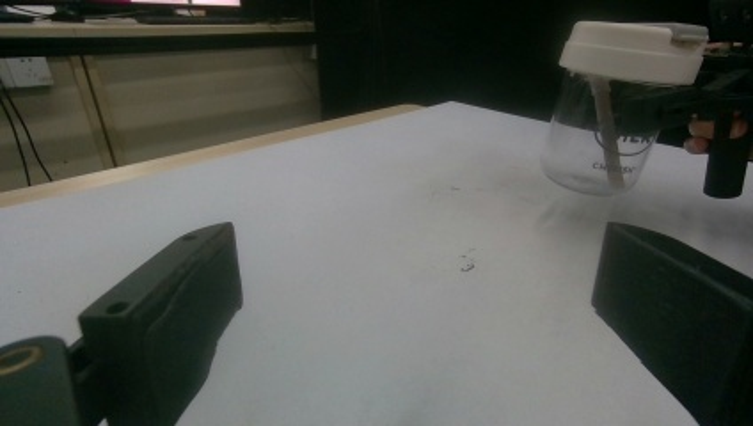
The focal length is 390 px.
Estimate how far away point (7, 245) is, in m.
0.273
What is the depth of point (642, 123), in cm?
24.1
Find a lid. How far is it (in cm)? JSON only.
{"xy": [631, 52], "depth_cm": 23.3}
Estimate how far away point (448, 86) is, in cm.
101.5
